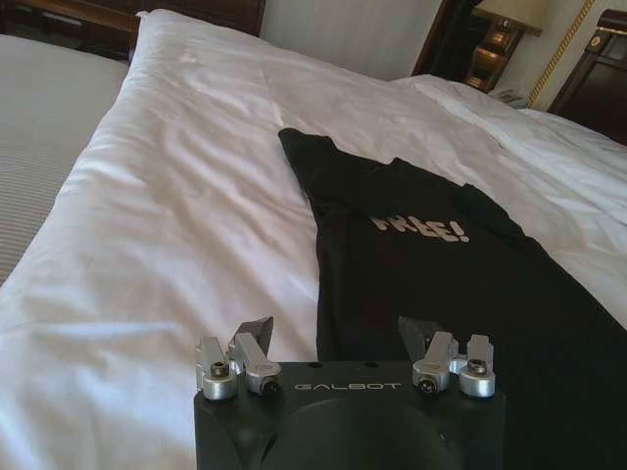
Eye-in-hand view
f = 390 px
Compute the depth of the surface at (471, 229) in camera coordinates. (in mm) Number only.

636

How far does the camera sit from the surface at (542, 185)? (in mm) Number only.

990

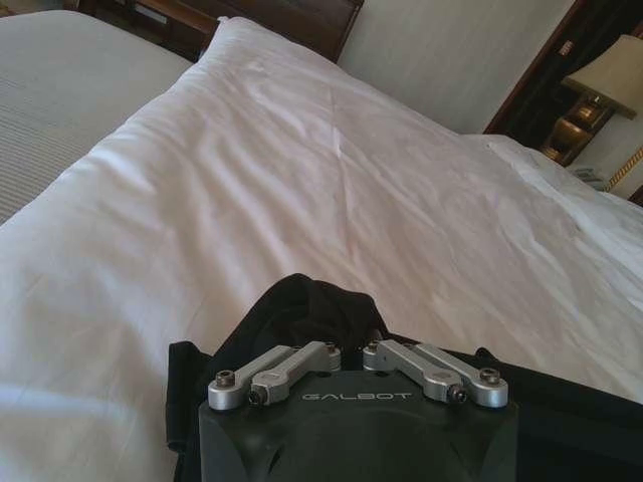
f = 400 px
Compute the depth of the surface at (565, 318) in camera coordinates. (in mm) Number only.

600

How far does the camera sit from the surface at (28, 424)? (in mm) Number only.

183

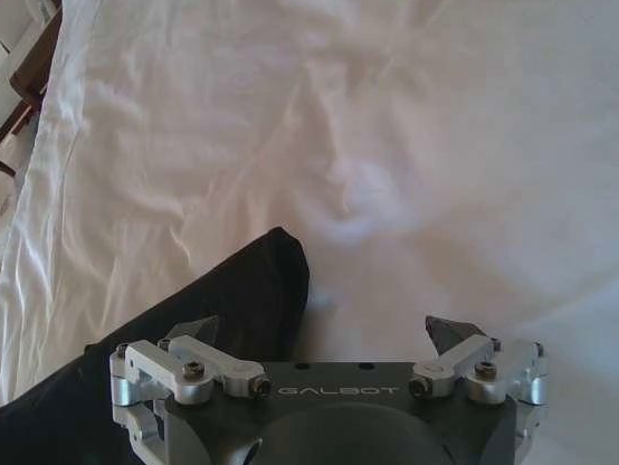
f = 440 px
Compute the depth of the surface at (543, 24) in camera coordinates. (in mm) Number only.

216

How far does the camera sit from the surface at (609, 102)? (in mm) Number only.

188

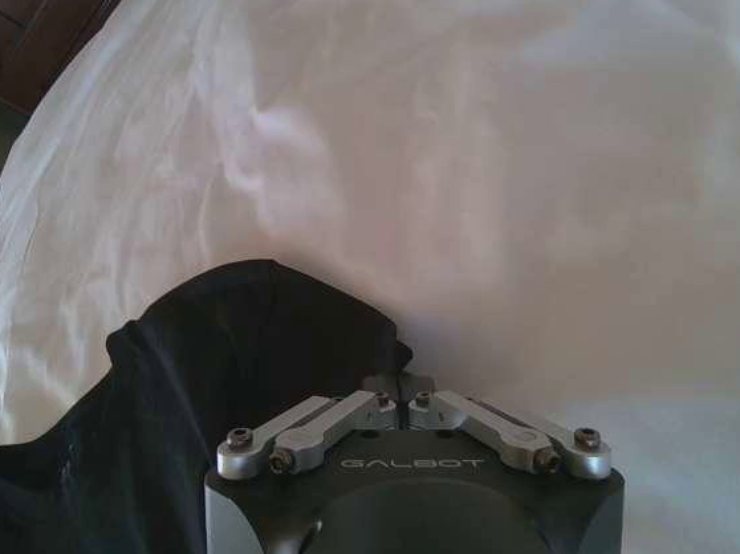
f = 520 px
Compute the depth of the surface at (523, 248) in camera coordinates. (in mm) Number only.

225

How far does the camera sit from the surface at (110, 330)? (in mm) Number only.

462

